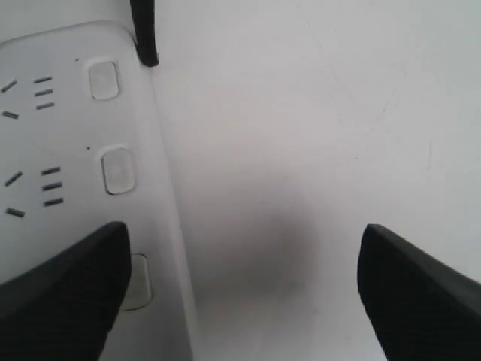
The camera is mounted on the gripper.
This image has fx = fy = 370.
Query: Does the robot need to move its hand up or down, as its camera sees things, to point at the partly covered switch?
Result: Down
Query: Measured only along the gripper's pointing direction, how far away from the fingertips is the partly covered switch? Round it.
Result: About 1 cm
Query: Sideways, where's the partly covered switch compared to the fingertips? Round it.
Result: Left by 4 cm
